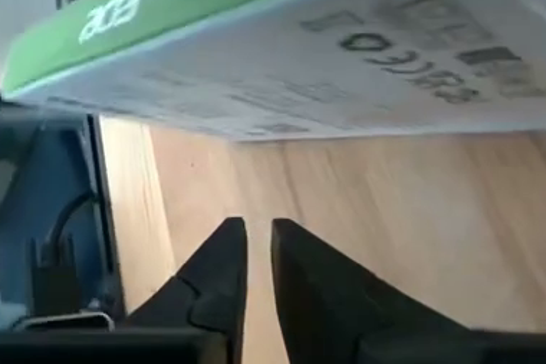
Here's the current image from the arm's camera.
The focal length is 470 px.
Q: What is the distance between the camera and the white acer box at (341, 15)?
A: 5.5 centimetres
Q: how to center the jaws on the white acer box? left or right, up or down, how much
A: 0.5 centimetres right, 5.2 centimetres up
